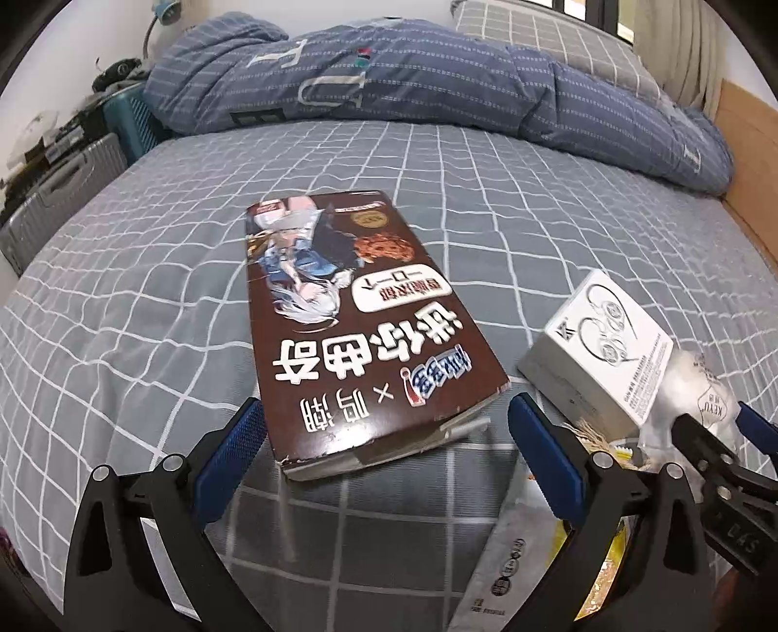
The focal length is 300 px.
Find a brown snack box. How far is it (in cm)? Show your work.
Position in the image: (354, 331)
Edge pixels: (253, 347), (462, 305)
Size in the image = sqrt((462 - 253)**2 + (347 - 305)**2) = 213 px
Physical size ~ 8.8 cm
Depth = focal length * physical size / size in the image = 300 * 8.8 / 213 = 12.4 cm
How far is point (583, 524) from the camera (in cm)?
4.4
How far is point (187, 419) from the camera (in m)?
0.125
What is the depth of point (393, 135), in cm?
45.9
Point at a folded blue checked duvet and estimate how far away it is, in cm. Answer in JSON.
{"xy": [437, 82], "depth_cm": 43.3}
